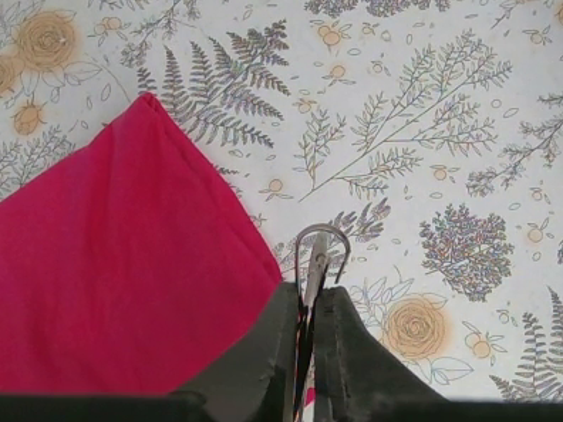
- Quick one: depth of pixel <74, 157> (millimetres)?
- 361 mm.
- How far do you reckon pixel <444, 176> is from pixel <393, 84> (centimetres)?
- 7.1 cm.
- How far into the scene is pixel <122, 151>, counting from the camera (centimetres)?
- 34.4 cm.
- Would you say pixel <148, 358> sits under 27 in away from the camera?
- Yes.
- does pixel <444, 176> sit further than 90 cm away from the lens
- No.
